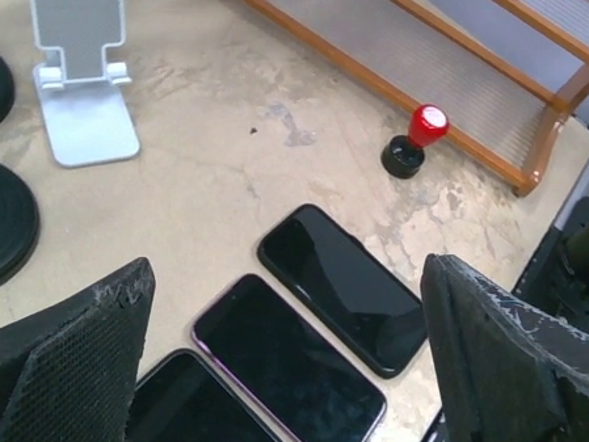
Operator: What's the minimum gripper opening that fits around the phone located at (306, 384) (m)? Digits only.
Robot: 0.068
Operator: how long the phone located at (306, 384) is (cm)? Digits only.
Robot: 14.6
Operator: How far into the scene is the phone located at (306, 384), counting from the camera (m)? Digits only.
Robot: 0.403
